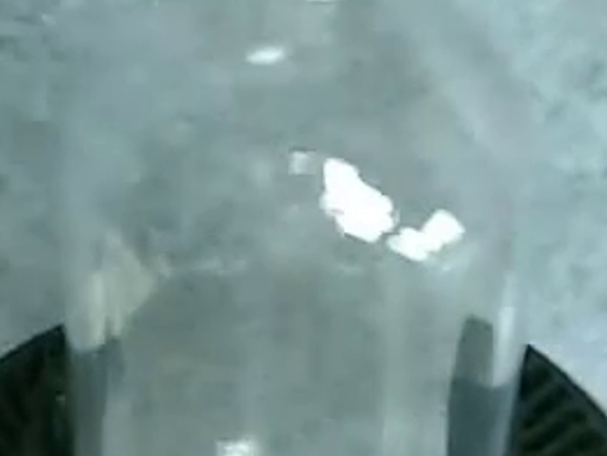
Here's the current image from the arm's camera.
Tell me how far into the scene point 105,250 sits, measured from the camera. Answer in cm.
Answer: 11.4 centimetres.
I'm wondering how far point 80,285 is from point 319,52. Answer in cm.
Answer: Approximately 4.2 centimetres.
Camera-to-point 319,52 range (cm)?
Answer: Close to 9.8 centimetres.
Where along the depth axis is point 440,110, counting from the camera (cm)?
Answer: Around 10.4 centimetres.
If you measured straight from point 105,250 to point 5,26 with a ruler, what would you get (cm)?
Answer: I get 2.7 centimetres.
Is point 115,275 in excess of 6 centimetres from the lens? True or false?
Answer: true
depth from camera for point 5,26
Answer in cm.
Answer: I'd estimate 10.1 centimetres.
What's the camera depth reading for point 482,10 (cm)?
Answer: Estimated at 10.2 centimetres.
